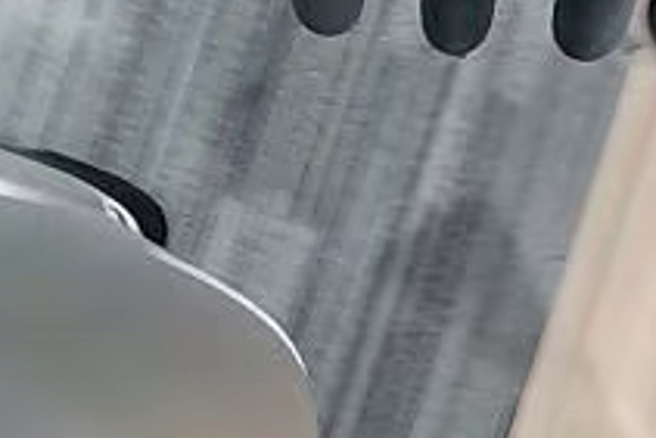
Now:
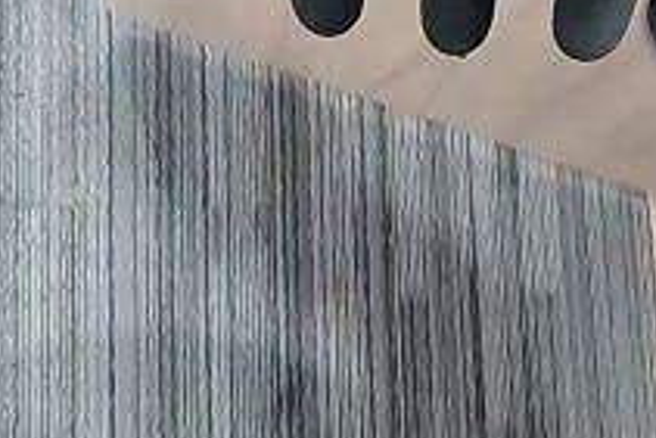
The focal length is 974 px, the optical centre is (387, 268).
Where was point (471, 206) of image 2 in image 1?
out of view
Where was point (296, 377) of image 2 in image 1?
[263, 78]
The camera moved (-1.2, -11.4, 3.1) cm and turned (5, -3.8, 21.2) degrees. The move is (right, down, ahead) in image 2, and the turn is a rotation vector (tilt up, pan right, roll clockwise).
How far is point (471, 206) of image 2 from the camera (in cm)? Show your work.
In image 1: out of view, so can't triangulate
Estimated depth ≈ 69.5 cm
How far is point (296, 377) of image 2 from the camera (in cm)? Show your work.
In image 1: (263, 78)
Lens distortion: small
Without the rotation = (263, 78) rotated by (-5, 3.8, -21.2) degrees = (284, 209)
Parallax in y = 209 - 377 = -168 px
Pixels from centre = 209 - 268 = -59 px
Depth = (focal length * move down - pixels from centre * move ahead) / parallax = (974 * (-11.4) - (-59) * 3.1) / (-168) = (-11103.6 - (-182.9)) / (-168) = -10920.7 / (-168) = 65.0 cm
